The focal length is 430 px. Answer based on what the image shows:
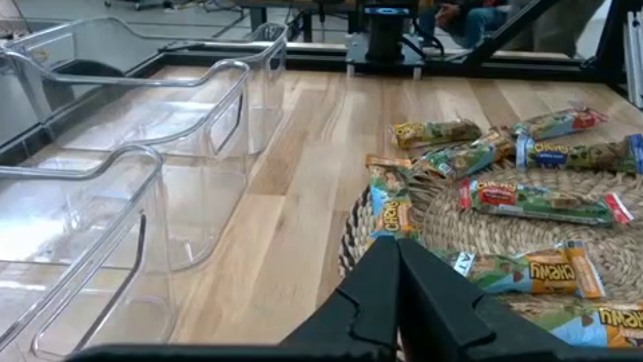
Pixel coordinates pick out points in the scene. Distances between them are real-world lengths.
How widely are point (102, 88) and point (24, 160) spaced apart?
0.484ft

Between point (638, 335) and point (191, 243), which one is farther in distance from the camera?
point (191, 243)

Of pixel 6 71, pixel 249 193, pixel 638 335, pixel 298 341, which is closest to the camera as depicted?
pixel 298 341

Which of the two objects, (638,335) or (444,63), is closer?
(638,335)

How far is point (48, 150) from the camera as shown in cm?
49.9

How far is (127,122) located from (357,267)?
1.779ft

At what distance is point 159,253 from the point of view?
9.81 inches

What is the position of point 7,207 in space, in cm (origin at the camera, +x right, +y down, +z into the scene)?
(-26.2, 2.3, 38.7)

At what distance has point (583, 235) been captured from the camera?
322 millimetres

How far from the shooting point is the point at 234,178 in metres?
0.395

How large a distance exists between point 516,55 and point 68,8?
440.4 centimetres

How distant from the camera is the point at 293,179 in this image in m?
0.420

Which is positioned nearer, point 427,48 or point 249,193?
point 249,193

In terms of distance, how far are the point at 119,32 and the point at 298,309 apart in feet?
1.821

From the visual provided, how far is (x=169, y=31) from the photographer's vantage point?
11.777ft

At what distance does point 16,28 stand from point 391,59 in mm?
4036

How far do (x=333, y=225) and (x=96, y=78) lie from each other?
1.251 feet

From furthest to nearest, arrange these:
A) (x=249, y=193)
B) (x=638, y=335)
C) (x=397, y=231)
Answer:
1. (x=249, y=193)
2. (x=397, y=231)
3. (x=638, y=335)

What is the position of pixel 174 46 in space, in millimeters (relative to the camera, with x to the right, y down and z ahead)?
(-246, -228, 758)

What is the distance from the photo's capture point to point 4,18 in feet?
12.650

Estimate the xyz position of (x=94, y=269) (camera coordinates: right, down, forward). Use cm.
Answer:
(-8.8, 3.4, 17.6)

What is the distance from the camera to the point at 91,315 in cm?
27.9

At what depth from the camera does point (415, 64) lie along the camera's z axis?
692 millimetres
